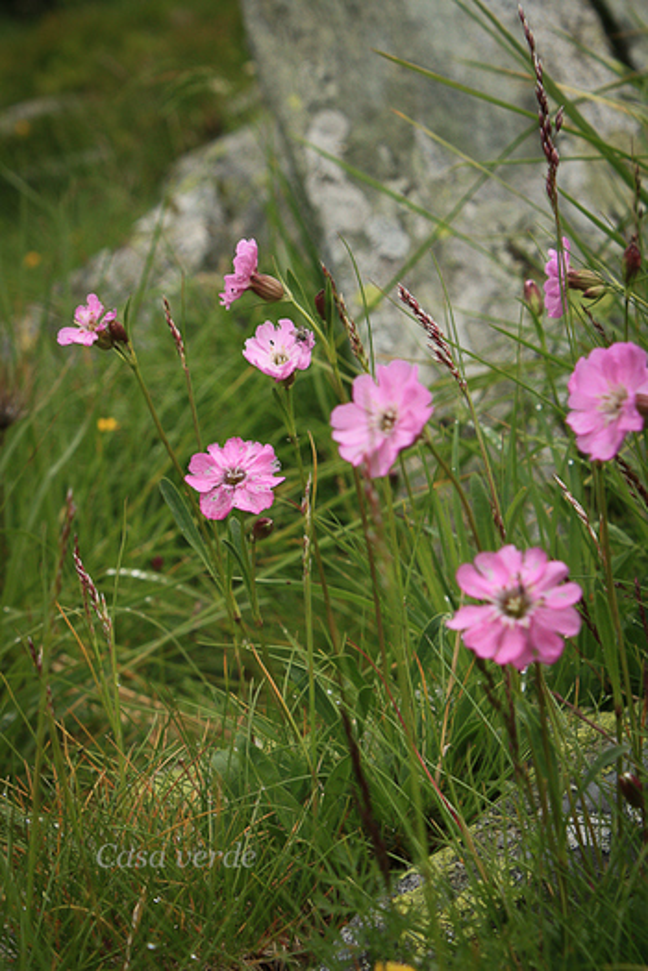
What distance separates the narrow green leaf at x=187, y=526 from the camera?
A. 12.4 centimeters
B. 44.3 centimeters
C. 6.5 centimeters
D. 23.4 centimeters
D
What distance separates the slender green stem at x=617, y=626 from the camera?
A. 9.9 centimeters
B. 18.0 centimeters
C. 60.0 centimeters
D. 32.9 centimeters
B
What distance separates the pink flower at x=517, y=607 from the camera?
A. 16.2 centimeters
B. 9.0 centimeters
A
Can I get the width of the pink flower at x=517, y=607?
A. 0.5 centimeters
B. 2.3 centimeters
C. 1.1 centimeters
B
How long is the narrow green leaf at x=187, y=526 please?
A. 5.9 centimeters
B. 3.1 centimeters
B
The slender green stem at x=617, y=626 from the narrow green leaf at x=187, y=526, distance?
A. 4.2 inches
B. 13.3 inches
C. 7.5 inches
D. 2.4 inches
A
